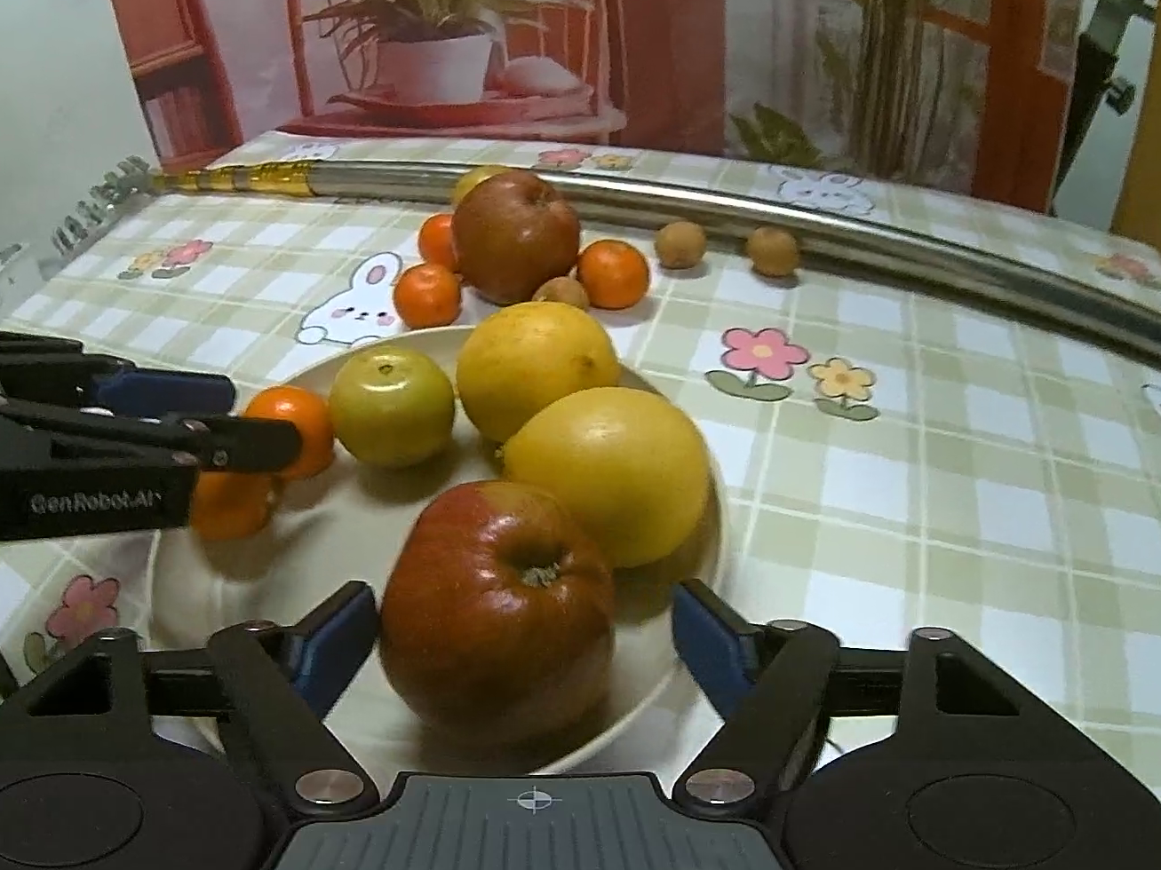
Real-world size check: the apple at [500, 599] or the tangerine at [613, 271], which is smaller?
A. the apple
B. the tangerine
B
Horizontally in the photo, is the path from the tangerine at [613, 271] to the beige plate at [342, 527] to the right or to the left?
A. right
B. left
B
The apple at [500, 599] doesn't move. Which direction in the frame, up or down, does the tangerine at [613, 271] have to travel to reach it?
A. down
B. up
A
